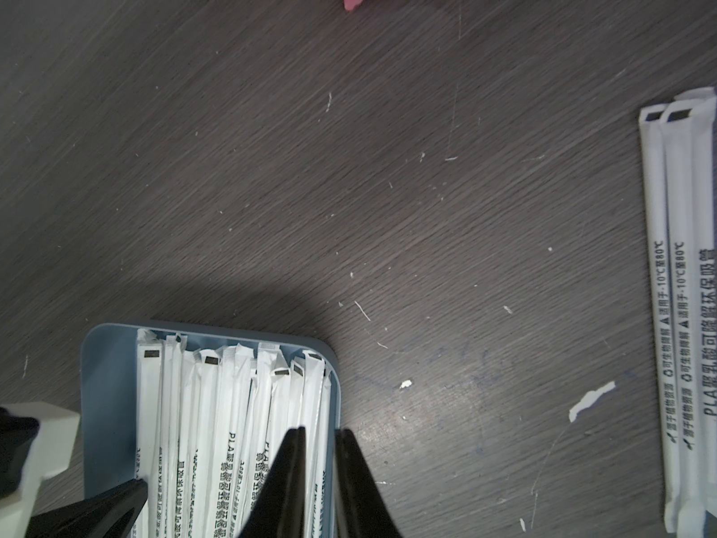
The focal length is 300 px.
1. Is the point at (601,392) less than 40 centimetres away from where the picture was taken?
Yes
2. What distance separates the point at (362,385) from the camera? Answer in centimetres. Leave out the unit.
21.8
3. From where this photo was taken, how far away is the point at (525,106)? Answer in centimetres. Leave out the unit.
19.4
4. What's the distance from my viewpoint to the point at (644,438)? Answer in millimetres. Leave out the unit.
202
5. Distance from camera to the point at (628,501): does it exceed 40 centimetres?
No
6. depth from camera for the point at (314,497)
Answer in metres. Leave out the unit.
0.215
